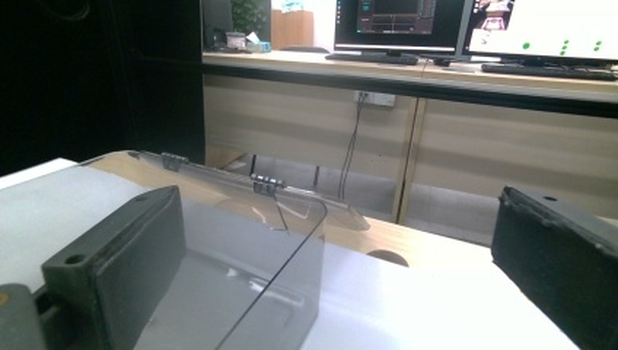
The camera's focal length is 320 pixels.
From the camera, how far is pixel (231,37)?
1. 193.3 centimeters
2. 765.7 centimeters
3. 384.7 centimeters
1
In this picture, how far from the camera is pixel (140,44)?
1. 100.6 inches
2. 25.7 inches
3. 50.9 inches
3
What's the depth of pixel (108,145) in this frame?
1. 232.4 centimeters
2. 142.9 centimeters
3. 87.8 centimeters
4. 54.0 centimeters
2
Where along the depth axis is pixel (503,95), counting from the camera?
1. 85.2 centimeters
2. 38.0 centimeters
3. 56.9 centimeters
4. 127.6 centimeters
1
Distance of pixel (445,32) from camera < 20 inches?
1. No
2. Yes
1
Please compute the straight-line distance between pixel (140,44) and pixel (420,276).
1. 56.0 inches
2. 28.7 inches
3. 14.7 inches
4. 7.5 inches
1
